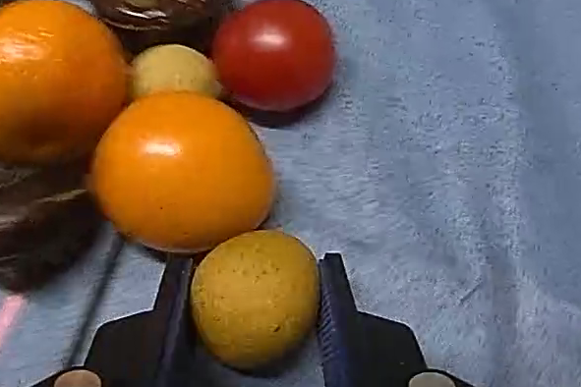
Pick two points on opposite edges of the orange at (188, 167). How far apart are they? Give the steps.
Actual size ≈ 3.7 cm
Edges: (98, 206), (257, 138)
Size in pixels = √((257 - 98)² + (206 - 138)²) = 173 px
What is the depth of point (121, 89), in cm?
14.0
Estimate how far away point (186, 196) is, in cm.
11.7
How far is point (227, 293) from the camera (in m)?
0.108
